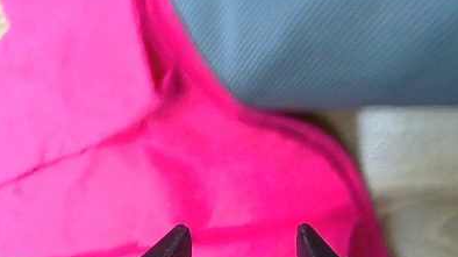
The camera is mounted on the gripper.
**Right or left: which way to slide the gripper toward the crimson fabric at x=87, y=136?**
left

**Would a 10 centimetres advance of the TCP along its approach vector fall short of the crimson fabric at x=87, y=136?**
no

